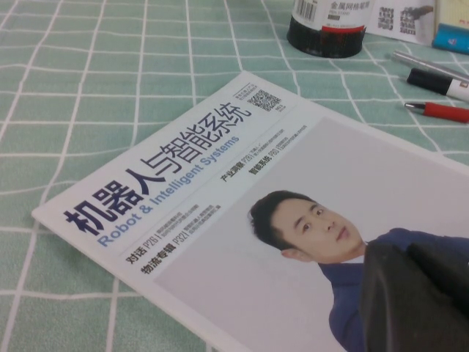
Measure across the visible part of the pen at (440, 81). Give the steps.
Real span ~ 1.7 cm
Endpoints: (437, 93), (442, 75)
Span in the image = sqrt((442 - 437)**2 + (93 - 75)**2) = 19 px
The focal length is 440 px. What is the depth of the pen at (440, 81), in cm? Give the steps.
Depth = focal length * real span / span in the image = 440 * 1.7 / 19 = 39.4 cm
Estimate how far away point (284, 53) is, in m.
0.471
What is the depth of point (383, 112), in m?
0.398
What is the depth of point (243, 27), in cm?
51.4
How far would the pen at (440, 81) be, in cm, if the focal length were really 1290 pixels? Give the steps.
Depth = focal length * real span / span in the image = 1290 * 1.7 / 19 = 115.4 cm
